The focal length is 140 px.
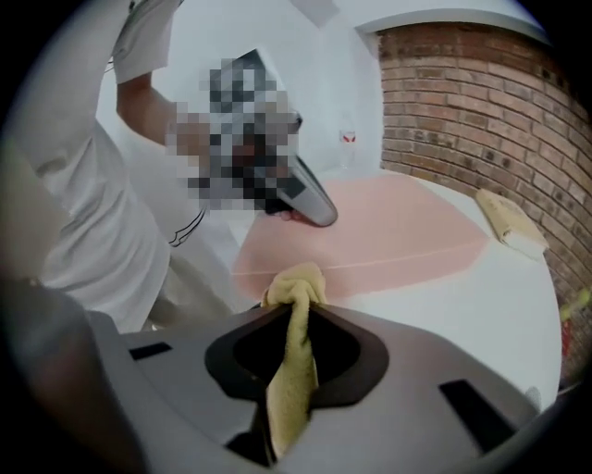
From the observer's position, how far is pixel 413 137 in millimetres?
453

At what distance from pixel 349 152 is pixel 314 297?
579 millimetres

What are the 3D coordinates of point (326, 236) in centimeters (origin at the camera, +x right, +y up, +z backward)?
(2.8, 0.1, -14.5)

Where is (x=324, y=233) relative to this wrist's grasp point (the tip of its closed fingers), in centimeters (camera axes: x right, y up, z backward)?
(3.2, 5.7, -4.2)

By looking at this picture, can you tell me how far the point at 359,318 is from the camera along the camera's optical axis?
0.076 m

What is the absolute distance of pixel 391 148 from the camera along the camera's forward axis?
566 millimetres

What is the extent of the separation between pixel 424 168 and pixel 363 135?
12.89 inches

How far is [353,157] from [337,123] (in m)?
0.193

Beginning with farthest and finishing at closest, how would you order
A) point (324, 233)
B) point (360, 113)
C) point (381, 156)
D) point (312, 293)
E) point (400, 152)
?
point (381, 156) > point (400, 152) > point (360, 113) > point (324, 233) > point (312, 293)

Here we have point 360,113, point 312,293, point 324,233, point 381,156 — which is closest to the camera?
point 312,293

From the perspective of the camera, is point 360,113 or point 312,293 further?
point 360,113

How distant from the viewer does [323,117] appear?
0.486m

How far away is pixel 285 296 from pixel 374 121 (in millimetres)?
807

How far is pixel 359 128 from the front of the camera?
1.618 feet

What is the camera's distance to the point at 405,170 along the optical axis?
568mm

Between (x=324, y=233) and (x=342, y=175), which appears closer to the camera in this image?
(x=324, y=233)

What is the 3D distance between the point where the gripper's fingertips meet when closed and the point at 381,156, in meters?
0.838

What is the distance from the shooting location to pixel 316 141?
0.539 m

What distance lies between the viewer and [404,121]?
1.452 feet

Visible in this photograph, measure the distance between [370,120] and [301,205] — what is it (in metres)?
0.704

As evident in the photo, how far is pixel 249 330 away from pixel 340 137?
635mm

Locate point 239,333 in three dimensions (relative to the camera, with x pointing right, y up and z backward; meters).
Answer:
(-0.031, -0.049, -0.060)

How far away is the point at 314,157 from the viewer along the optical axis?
57.9cm

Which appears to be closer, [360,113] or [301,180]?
[301,180]

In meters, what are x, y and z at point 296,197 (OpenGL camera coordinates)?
(-0.004, 0.037, -0.130)
